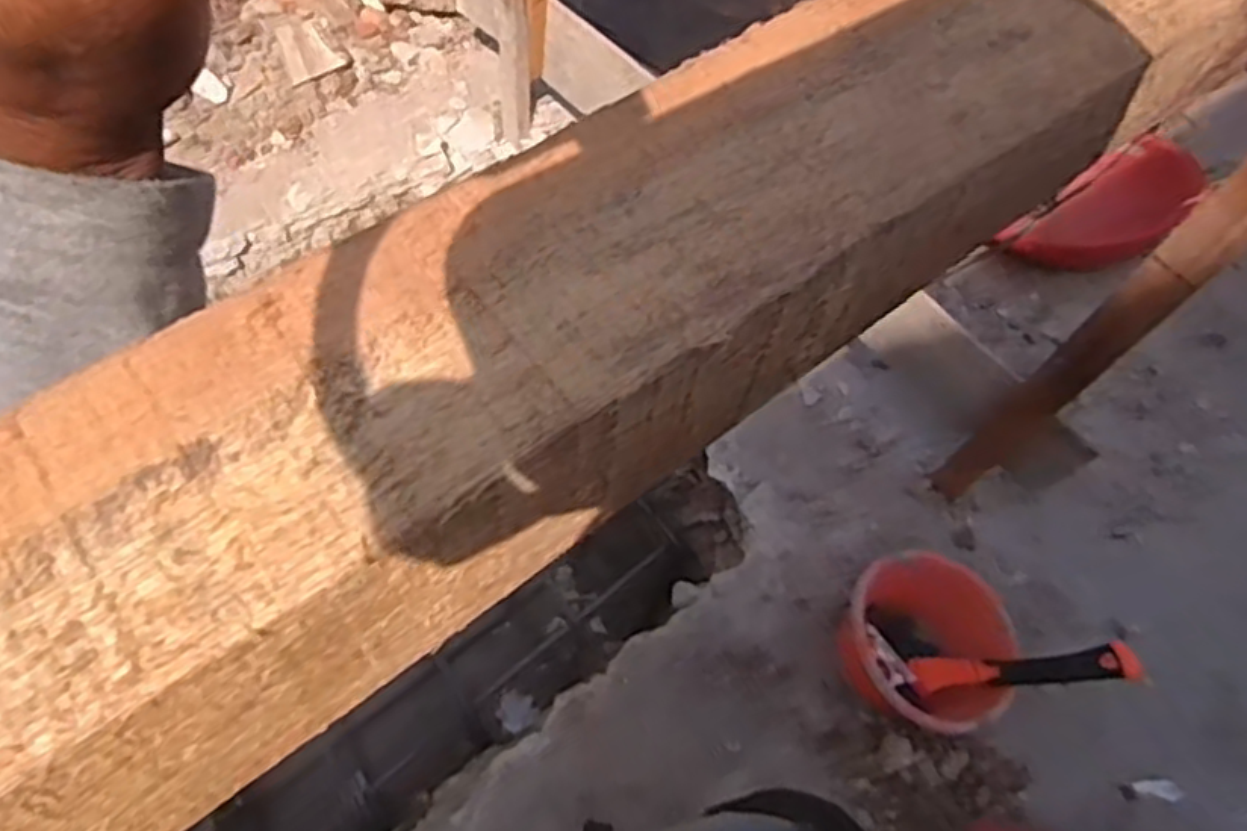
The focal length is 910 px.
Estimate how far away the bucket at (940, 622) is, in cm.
129.3
